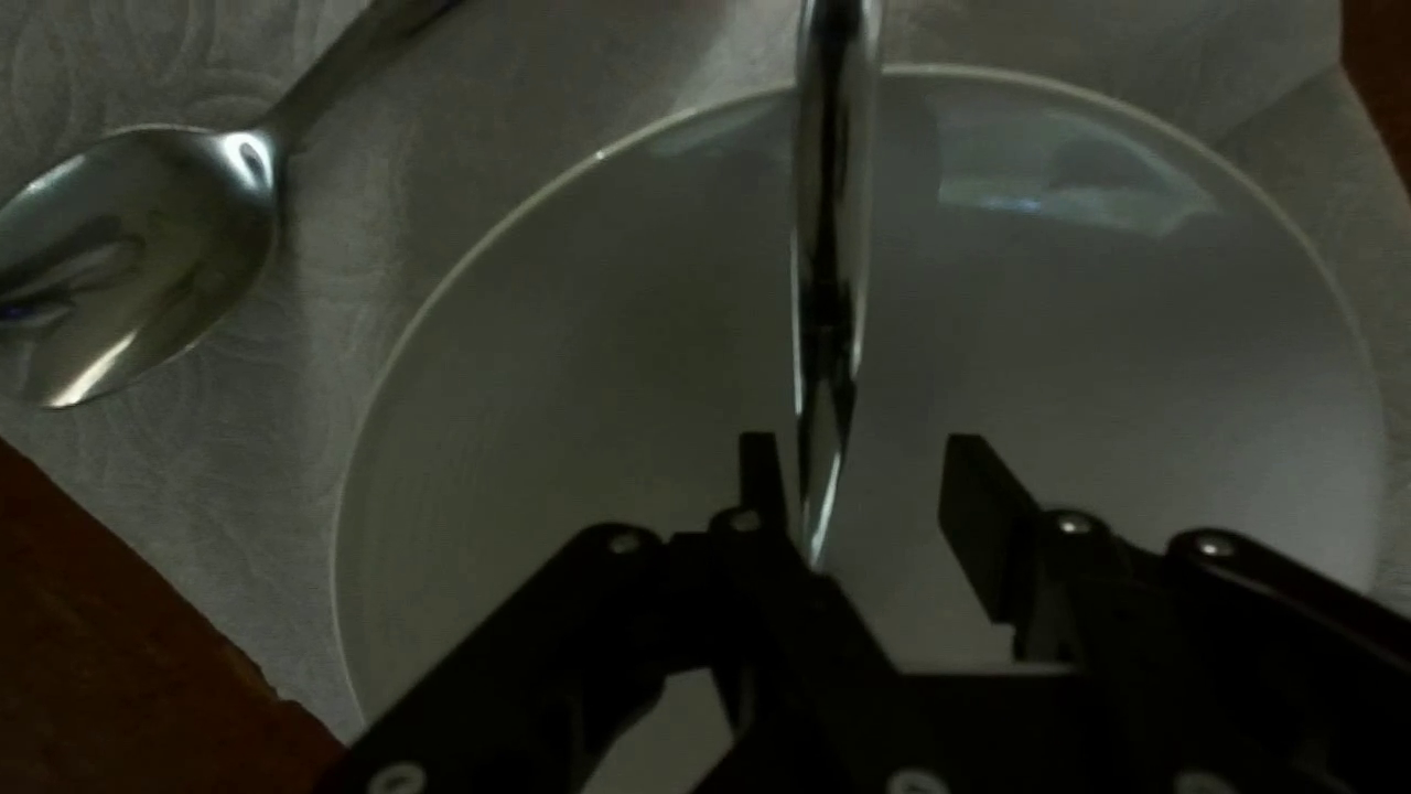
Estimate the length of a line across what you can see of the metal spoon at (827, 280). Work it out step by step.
True size ≈ 1.4 cm
Opposite edges: (792, 279), (866, 283)
Size in the image = √((866 - 792)² + (283 - 279)²) = 74 px
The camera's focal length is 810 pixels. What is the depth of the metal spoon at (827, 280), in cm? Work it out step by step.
Depth = focal length × true size / size in the image = 810 × 1.4 / 74 = 15.3 cm
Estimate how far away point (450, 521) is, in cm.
15.9
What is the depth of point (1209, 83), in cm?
16.1
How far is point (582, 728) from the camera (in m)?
0.10
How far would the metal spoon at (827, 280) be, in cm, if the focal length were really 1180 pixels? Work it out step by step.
Depth = focal length × true size / size in the image = 1180 × 1.4 / 74 = 22.3 cm
